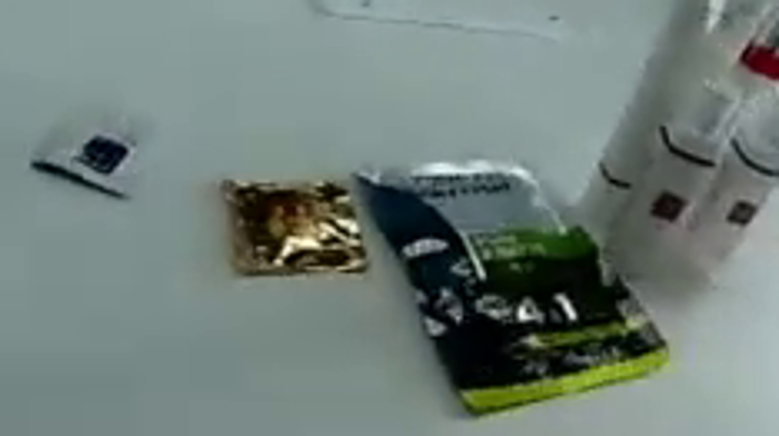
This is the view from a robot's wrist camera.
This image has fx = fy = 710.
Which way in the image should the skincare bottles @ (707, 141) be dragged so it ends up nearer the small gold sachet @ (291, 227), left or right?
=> Left.
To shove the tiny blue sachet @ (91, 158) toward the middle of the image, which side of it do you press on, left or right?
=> Left.
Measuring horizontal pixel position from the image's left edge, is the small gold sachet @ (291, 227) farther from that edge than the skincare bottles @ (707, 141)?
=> No.
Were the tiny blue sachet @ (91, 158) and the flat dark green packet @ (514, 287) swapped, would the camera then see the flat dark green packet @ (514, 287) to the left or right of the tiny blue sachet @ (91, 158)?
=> Left.
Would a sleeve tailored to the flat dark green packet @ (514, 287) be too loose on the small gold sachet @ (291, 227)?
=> Yes.
